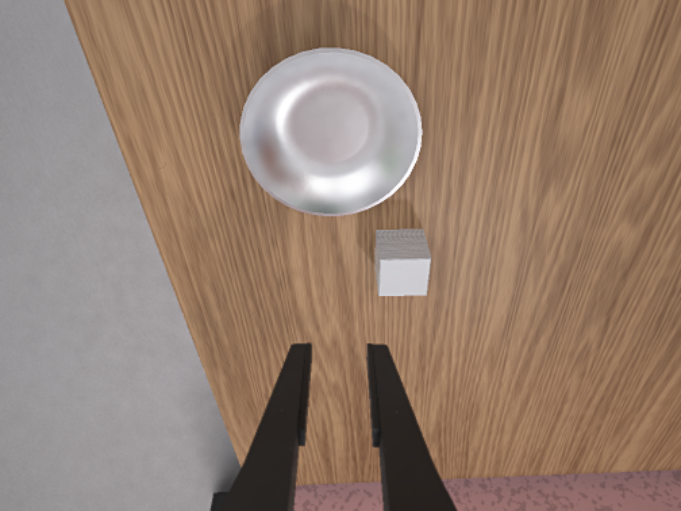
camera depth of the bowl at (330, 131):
15 in
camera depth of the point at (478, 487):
31 in
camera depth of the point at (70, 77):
49 in
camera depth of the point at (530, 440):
28 in
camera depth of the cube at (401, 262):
16 in
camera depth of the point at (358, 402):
25 in
